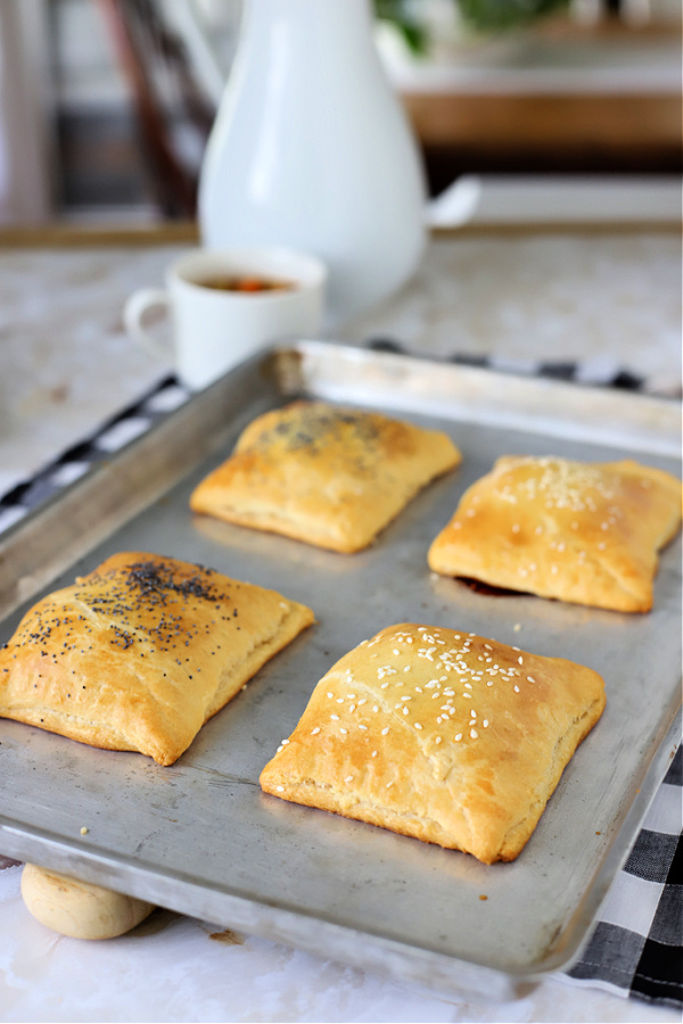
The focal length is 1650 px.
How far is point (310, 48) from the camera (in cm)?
91.1
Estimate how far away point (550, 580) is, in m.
0.740
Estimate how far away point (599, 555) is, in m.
0.744
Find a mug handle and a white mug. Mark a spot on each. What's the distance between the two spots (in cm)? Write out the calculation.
Mug handle: at (139, 328), depth ~ 92.0 cm
White mug: at (228, 312), depth ~ 88.3 cm
Difference across the image ~ 5.2 cm
Depth difference = 92.0 - 88.3 = 3.7 cm
Total distance = sqrt(difference across the image**2 + depth difference**2) = sqrt(5.2**2 + 3.7**2) = 6.4 cm
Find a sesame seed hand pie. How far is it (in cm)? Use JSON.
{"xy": [438, 736], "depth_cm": 63.6}
